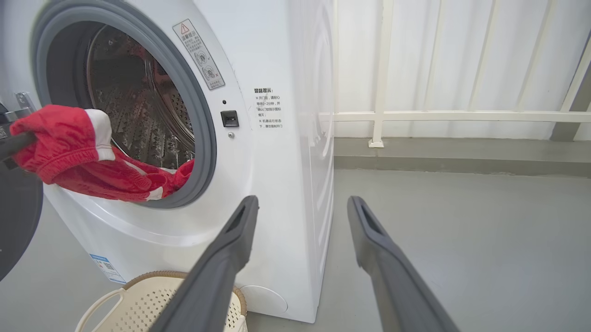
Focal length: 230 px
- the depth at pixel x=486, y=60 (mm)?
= 948
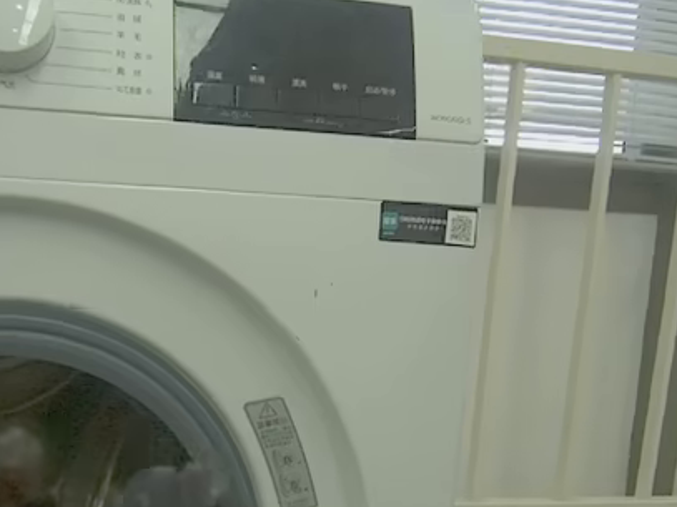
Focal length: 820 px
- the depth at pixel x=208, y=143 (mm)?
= 487
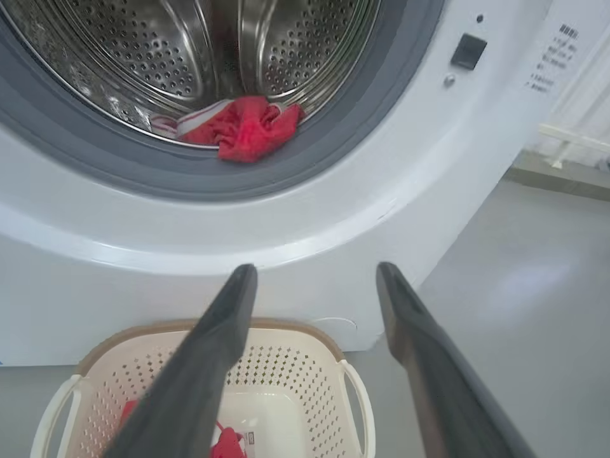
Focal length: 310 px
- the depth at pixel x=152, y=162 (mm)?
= 269
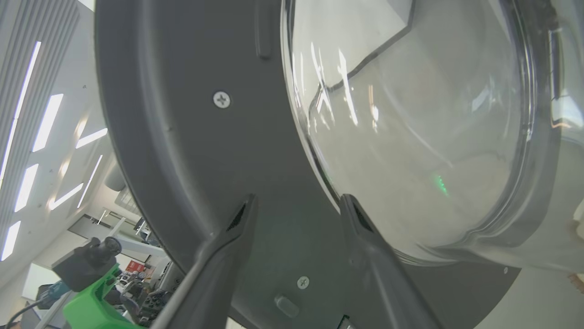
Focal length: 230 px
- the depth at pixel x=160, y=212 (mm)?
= 113
